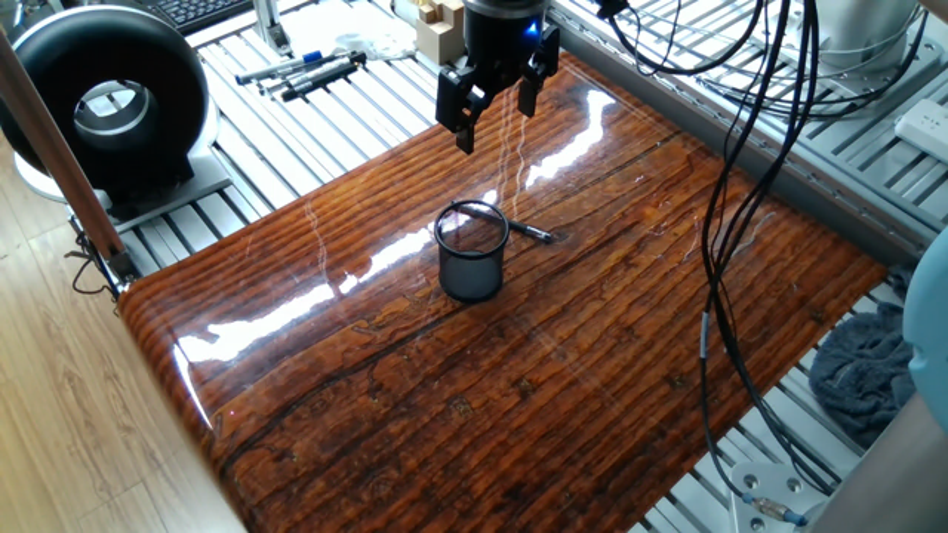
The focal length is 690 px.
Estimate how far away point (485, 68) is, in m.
0.65
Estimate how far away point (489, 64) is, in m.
0.65
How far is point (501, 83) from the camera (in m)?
0.67
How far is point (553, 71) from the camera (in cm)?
72.6
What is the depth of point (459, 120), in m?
0.67
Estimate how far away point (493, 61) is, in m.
0.65
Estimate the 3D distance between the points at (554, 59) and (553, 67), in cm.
0.9
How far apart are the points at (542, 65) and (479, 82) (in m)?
0.10
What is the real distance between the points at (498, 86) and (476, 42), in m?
0.06
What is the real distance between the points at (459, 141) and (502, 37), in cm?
12.6
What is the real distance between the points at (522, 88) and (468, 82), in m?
0.08
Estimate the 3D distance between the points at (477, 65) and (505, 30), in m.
0.05
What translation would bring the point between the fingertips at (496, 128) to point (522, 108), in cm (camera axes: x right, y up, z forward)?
2.9, 2.5, 1.8
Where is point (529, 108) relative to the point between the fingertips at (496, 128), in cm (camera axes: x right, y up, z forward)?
3.6, 2.3, 0.8
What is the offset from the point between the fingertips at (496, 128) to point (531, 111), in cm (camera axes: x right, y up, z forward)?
3.8, 2.0, 0.8
